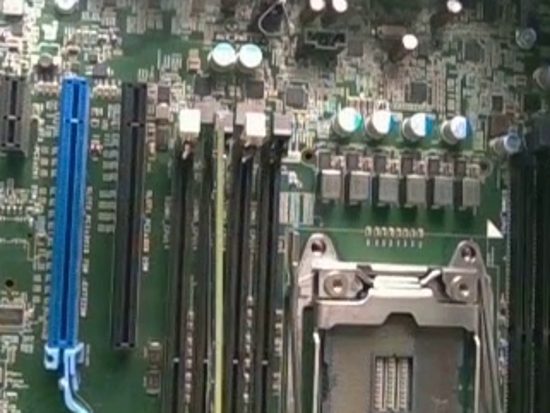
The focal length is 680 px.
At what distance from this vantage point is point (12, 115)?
21.8 centimetres

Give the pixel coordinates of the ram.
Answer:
(220, 304)

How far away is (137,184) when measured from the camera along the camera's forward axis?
226 mm

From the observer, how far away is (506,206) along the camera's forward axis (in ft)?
0.87

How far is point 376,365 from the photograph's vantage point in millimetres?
248

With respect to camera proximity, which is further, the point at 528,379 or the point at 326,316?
the point at 528,379

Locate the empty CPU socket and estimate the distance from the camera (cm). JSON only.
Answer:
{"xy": [391, 372], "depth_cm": 24.9}

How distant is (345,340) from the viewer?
0.24m

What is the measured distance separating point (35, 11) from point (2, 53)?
0.02m

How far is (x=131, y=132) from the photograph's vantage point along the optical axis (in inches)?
8.91

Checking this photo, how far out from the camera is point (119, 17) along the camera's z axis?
23.7cm

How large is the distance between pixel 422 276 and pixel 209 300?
7.8 cm

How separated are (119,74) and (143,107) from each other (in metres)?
0.02

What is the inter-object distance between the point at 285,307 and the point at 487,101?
109mm

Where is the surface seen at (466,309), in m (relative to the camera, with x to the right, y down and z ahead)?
(0.067, 0.037, 0.251)

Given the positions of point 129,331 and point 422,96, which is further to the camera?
point 422,96

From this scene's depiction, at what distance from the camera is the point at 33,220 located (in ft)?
0.74

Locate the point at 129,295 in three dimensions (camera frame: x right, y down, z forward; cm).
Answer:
(-4.9, 3.0, 22.4)
